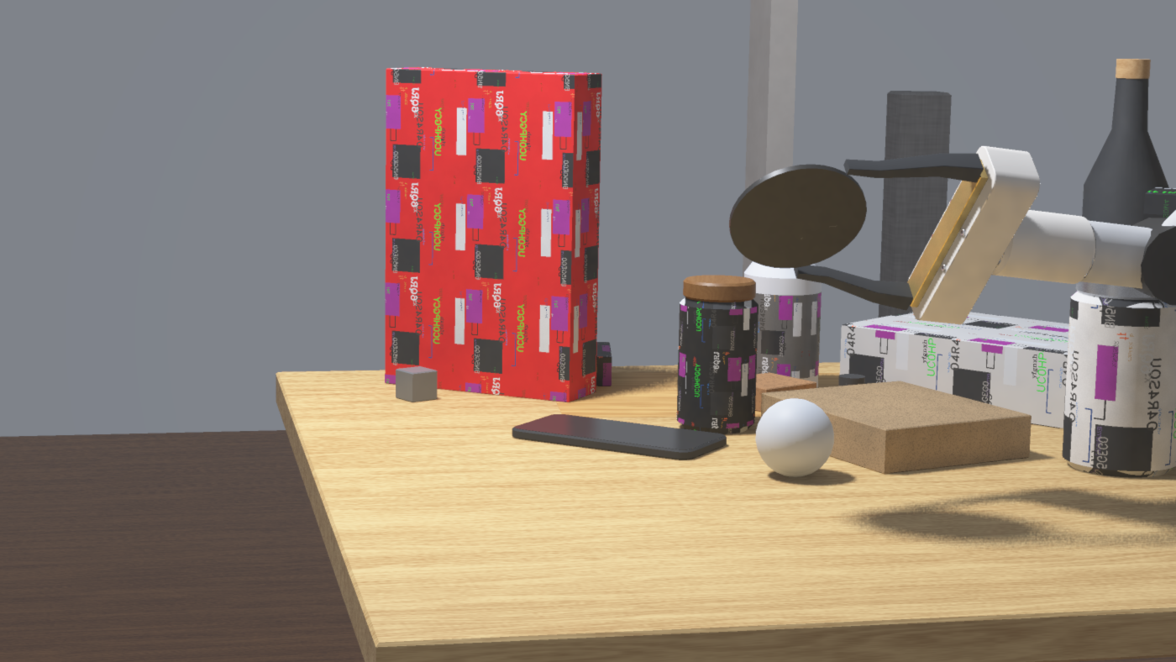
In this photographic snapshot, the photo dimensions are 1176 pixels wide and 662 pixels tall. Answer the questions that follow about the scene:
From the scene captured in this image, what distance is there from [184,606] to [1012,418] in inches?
121.02

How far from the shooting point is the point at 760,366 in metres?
1.869

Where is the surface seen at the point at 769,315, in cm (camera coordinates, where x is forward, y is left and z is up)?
(185.8, -16.0, 1.4)

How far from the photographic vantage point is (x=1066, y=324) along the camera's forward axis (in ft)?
6.207

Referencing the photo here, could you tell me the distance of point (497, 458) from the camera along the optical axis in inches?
62.41

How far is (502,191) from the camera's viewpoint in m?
1.813

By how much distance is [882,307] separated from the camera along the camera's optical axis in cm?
315.1

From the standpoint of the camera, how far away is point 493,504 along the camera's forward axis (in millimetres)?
1437

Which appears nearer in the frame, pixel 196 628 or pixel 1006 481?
pixel 1006 481

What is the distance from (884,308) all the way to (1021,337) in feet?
4.365

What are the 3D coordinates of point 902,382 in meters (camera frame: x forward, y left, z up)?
(1.748, -0.262, -0.043)

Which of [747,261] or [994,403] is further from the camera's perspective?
[747,261]

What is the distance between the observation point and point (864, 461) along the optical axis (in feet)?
5.164

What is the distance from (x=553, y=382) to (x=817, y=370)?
24.6 cm

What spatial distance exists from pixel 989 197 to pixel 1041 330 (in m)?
0.490

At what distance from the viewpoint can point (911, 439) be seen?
61.51 inches

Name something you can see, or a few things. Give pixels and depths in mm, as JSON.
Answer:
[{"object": "coaster", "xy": [797, 216], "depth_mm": 1405}]
